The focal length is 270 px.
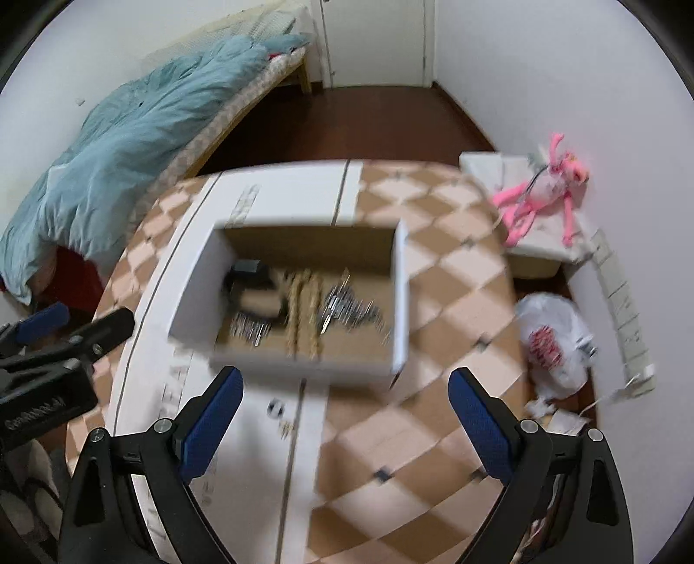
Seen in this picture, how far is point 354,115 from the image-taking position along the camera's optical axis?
143.4 centimetres

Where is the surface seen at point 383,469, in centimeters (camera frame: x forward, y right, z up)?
(18.0, 3.1, -14.0)

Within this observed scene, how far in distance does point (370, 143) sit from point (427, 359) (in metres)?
1.305

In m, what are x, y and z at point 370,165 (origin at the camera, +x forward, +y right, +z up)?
(0.370, 0.039, 0.195)

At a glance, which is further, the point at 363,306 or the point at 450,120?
the point at 450,120

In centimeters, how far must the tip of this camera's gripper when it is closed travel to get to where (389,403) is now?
10.2

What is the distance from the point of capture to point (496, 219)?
389mm

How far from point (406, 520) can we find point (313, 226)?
26.4 centimetres

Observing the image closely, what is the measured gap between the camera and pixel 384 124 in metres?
1.336

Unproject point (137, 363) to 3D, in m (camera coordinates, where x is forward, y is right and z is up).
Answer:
(0.241, -0.247, -0.081)

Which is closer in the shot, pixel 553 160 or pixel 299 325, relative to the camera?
pixel 299 325

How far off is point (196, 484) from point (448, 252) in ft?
1.167

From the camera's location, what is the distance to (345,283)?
0.869 feet

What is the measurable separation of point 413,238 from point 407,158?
3.456 feet

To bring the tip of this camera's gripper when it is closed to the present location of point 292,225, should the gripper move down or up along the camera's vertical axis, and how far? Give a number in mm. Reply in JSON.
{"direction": "up", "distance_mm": 98}

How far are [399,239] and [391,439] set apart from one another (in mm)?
161

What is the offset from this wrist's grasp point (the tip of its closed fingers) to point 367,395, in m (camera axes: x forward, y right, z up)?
(0.084, 0.018, -0.048)

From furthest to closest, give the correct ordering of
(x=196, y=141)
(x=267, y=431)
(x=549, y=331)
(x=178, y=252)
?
(x=196, y=141) → (x=549, y=331) → (x=178, y=252) → (x=267, y=431)

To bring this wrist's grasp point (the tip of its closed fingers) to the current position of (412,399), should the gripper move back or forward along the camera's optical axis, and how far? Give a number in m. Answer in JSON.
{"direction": "forward", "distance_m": 0.078}

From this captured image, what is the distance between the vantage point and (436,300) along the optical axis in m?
0.252

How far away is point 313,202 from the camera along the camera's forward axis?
0.338 metres

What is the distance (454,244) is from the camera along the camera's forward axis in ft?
0.930

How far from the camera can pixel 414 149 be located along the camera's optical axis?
117.3 cm

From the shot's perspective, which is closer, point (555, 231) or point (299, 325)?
point (299, 325)

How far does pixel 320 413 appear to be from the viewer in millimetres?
209

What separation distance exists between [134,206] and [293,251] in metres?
0.431

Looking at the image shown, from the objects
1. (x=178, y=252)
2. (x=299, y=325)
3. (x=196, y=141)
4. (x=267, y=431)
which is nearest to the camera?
(x=267, y=431)
